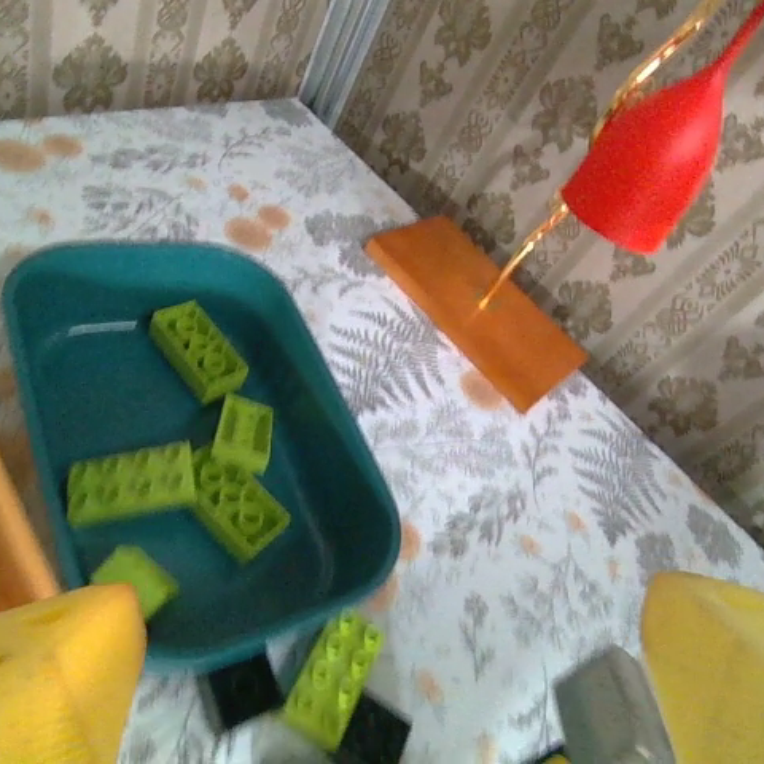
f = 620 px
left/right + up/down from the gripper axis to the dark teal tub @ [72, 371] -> Move the gripper 18.8 cm left and 8.4 cm down.
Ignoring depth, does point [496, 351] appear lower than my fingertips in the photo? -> No.
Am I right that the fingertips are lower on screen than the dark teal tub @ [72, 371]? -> Yes.
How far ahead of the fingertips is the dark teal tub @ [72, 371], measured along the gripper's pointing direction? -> 26.7 cm from the fingertips.
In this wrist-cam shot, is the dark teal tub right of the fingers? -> no
